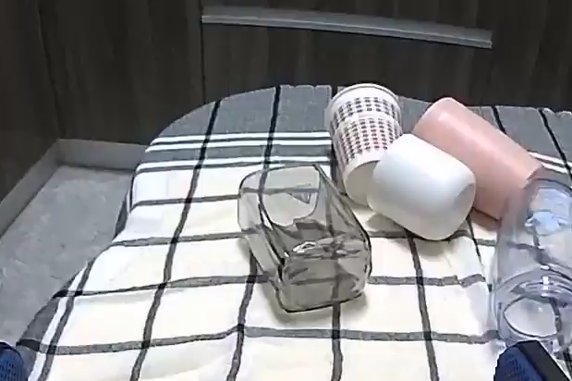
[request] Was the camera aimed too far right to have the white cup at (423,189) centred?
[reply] no
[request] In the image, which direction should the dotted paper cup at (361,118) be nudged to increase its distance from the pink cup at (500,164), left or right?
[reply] left
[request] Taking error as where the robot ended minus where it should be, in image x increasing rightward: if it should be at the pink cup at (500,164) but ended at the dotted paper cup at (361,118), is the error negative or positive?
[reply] negative
